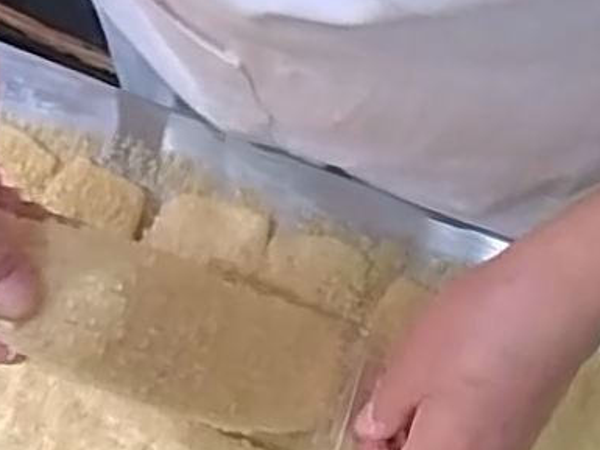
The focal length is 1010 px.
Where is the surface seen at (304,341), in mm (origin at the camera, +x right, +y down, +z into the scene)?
(2, 51, 442)

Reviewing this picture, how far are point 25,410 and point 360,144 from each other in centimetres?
19.8

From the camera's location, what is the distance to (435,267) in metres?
0.52

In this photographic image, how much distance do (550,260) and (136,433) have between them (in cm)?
20.4

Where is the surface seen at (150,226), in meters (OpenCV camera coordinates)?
(-0.076, 0.001, 0.517)

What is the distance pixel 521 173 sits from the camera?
0.43 metres

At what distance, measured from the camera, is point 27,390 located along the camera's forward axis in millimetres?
473

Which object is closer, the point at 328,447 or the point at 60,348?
the point at 60,348

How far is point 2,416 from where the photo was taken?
1.537ft

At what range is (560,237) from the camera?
382 millimetres

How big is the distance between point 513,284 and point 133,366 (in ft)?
0.49

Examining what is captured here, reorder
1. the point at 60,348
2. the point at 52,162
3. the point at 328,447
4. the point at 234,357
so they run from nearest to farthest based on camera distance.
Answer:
the point at 60,348 < the point at 234,357 < the point at 328,447 < the point at 52,162

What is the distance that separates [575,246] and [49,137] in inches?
11.37

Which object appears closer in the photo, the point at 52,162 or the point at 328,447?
the point at 328,447

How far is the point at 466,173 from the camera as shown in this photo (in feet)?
1.45

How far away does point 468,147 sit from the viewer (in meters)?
0.41

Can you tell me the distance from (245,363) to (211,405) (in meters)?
0.02

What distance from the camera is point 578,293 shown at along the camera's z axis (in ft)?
1.25

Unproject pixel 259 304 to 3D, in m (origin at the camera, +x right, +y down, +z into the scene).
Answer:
(-0.017, 0.034, 0.430)

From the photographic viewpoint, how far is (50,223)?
38.6 centimetres

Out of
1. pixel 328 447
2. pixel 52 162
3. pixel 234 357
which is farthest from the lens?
pixel 52 162

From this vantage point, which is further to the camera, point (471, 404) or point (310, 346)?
point (310, 346)

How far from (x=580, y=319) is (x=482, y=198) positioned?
10.1 cm
